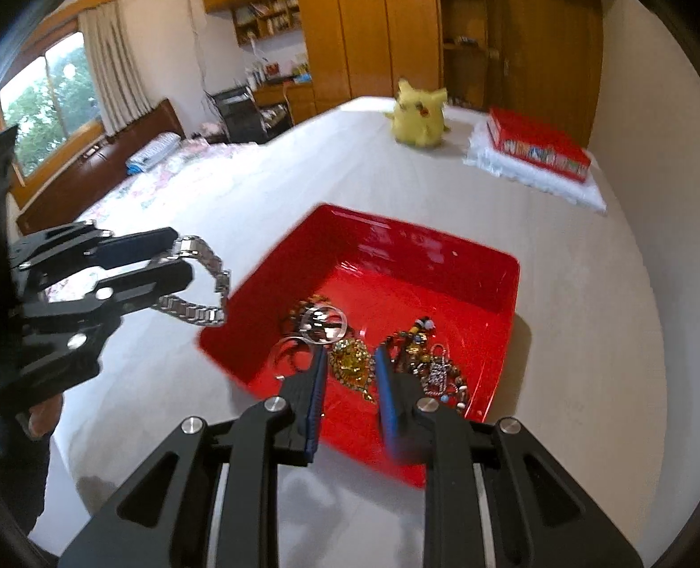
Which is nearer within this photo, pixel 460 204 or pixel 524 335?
pixel 524 335

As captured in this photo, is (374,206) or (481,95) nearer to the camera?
(374,206)

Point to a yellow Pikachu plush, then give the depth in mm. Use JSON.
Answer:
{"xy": [419, 116], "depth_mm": 499}

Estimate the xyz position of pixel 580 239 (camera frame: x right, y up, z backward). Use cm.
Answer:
(40.3, 8.1, -34.9)

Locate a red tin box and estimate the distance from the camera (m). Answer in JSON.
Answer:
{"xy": [537, 141], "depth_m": 0.434}

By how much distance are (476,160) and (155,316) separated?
678 millimetres

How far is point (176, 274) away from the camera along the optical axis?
4.58 inches

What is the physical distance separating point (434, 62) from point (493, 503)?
7.015ft

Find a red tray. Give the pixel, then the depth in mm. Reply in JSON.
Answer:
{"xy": [439, 244], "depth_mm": 287}

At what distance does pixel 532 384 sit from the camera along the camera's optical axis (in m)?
0.222

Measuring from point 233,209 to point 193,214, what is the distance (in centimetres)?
11.0

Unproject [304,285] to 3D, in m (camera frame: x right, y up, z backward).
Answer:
(-0.055, -0.002, -0.332)

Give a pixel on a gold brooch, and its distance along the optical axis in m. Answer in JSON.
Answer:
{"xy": [351, 364], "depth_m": 0.117}

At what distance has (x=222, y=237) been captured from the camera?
1.400 ft

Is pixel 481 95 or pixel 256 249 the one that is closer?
pixel 256 249

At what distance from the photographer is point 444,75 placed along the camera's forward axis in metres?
1.459

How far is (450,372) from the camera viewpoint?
238mm

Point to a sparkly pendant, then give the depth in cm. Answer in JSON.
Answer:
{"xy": [434, 369], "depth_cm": 24.0}

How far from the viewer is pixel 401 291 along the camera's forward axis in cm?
31.8

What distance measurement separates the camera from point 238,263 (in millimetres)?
378

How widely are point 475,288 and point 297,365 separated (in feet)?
0.704

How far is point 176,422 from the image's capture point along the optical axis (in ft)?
0.760
